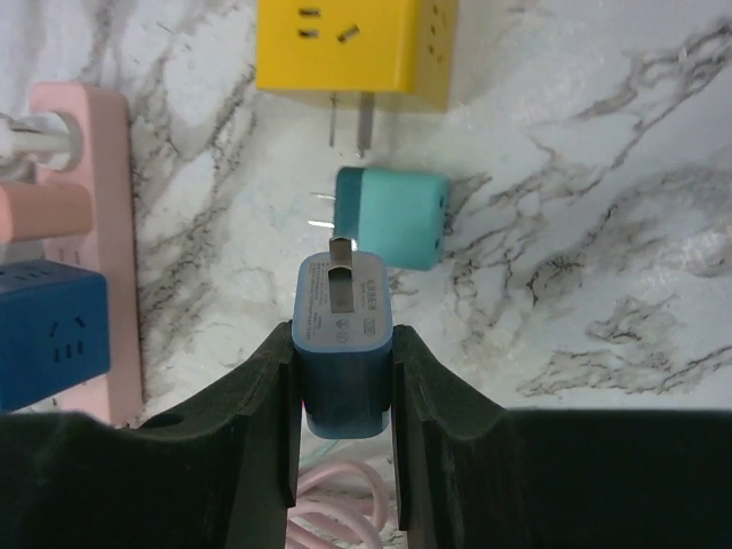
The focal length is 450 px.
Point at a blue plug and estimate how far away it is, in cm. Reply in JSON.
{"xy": [54, 336], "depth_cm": 22.2}
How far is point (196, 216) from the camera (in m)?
0.25
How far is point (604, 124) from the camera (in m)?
0.17
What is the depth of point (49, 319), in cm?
21.8
